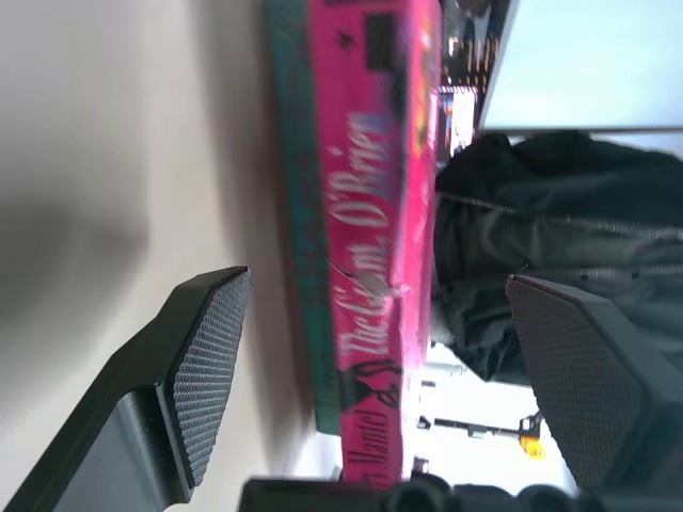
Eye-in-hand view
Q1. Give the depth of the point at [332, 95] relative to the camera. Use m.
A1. 0.115 m.

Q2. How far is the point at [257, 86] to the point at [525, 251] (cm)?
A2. 72.4 cm.

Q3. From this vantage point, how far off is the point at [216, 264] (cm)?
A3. 12.4 cm.

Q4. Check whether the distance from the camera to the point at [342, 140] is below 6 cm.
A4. Nope.

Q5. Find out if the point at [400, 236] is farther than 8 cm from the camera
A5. Yep.

